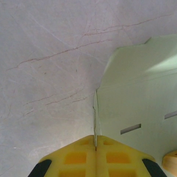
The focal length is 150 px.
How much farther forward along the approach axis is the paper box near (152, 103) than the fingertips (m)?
Around 0.04 m forward.
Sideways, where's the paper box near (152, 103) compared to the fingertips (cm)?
Maybe 5 cm to the right.
